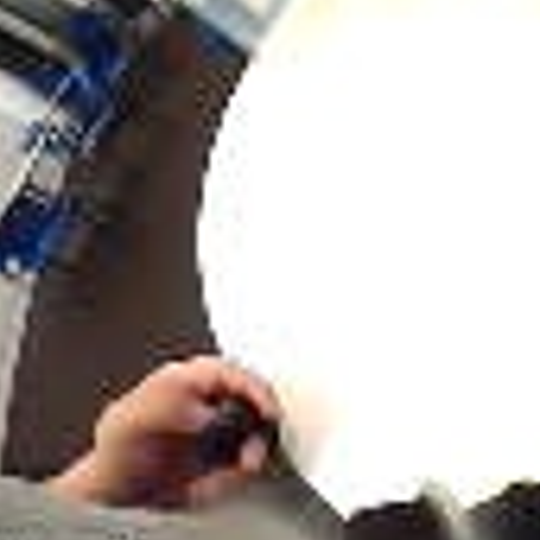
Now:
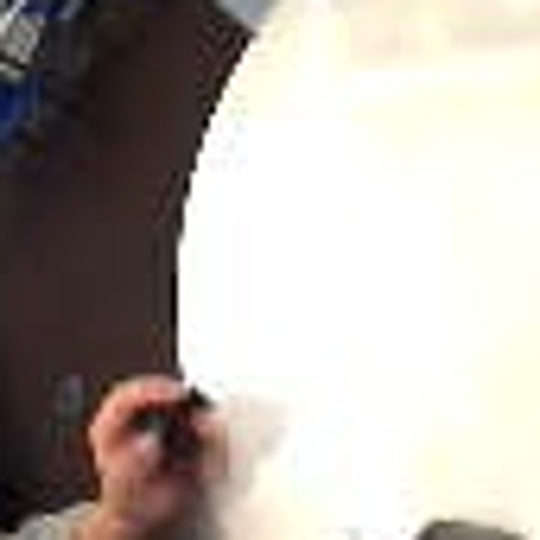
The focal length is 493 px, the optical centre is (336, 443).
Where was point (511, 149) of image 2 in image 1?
[458, 52]
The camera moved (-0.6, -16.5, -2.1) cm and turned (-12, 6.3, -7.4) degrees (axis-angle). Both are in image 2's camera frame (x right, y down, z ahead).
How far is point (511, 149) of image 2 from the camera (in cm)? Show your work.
Same point in image 1: (458, 52)
Lens distortion: too large to triangulate
Depth by eye ~ 27.8 cm
